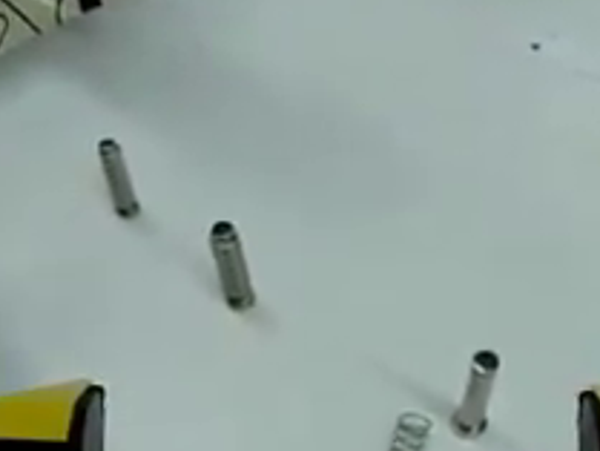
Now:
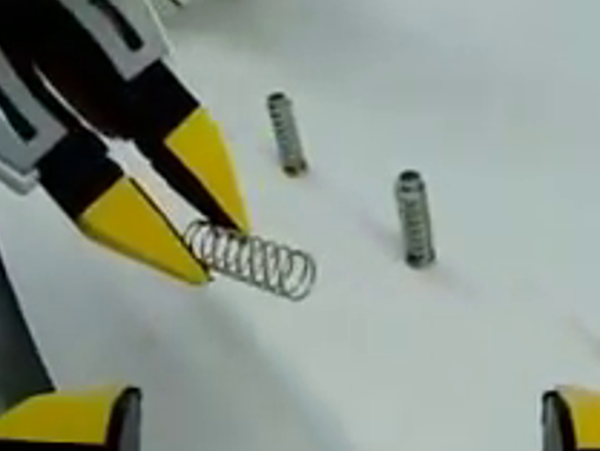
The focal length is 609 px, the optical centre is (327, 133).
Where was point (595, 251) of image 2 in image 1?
[407, 293]
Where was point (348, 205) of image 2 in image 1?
[175, 248]
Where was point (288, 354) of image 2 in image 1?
[116, 394]
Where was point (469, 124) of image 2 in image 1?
[294, 166]
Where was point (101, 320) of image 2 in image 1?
out of view
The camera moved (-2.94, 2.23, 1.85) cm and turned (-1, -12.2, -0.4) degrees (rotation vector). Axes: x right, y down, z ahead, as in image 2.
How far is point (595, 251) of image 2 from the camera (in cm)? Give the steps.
Same point in image 1: (407, 293)
Lens distortion: too large to triangulate
Depth by eye ≈ 30.3 cm
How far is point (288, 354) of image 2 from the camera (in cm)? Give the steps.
Same point in image 1: (116, 394)
Lens distortion: too large to triangulate
Depth by eye ≈ 29.0 cm
